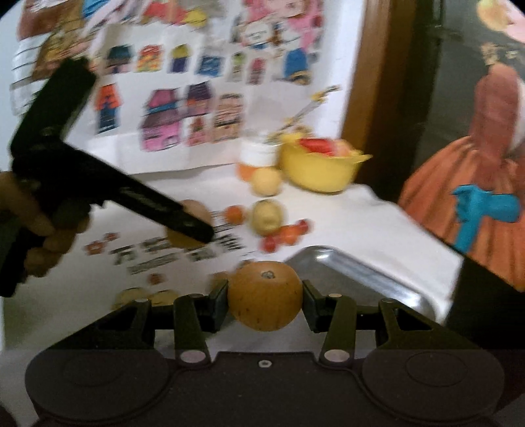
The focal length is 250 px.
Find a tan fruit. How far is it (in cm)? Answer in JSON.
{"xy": [265, 291], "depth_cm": 11.5}
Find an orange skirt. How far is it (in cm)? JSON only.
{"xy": [427, 199], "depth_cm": 67.6}
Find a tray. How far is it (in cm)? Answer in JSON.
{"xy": [330, 270], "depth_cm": 31.3}
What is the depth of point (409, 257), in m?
0.380
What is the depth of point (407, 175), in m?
0.706
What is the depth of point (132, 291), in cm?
23.0
